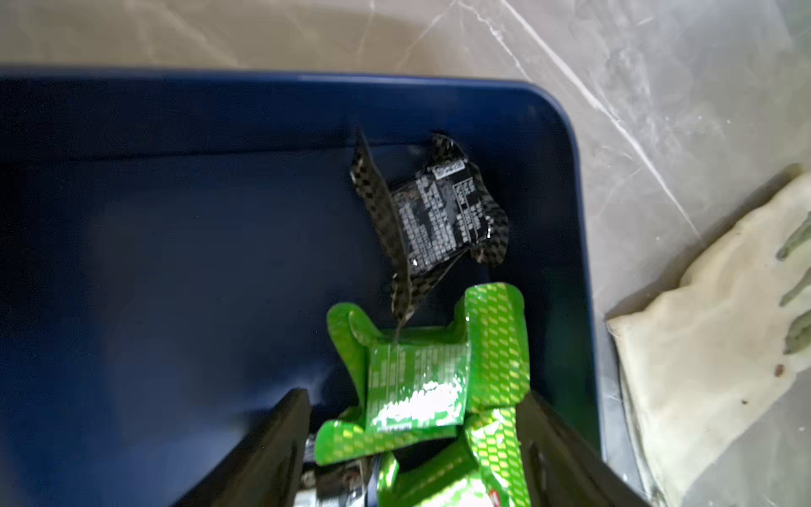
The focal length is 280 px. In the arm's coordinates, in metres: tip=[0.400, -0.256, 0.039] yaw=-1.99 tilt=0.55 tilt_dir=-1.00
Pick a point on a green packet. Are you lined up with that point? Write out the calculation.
Green packet: pixel (474, 474)
Spot straight below the gripper: (400, 393)
Error right in the picture ≈ 0.028 m
Error up in the picture ≈ -0.031 m
Picture right, in the arm's axes = (cos(yaw), sin(yaw)) = (cos(-1.99), sin(-1.99)) = (-0.407, -0.913)
Picture up, in the arm's axes = (-sin(yaw), cos(yaw)) = (0.913, -0.407)
Move = error right × picture right + error up × picture up = 0.028 × (-0.407, -0.913) + (-0.031) × (0.913, -0.407) = (-0.040, -0.013) m
New position = tip + move = (0.400, -0.256) + (-0.040, -0.013) = (0.360, -0.269) m
Distance to move = √((-0.040)² + (-0.013)²) = 0.042 m
Lined up (within 0.02 m)? 0.042 ≥ 0.02, so no
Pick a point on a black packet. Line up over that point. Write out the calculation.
Black packet: pixel (440, 217)
Spot straight below the gripper: (400, 393)
Error right in the picture ≈ 0.017 m
Error up in the picture ≈ 0.061 m
Picture right, in the arm's axes = (cos(yaw), sin(yaw)) = (cos(-1.99), sin(-1.99)) = (-0.407, -0.913)
Picture up, in the arm's axes = (-sin(yaw), cos(yaw)) = (0.913, -0.407)
Move = error right × picture right + error up × picture up = 0.017 × (-0.407, -0.913) + 0.061 × (0.913, -0.407) = (0.049, -0.040) m
New position = tip + move = (0.400, -0.256) + (0.049, -0.040) = (0.449, -0.296) m
Distance to move = √(0.049² + (-0.040)²) = 0.063 m
Lined up already (within 0.02 m)? 0.063 ≥ 0.02, so no
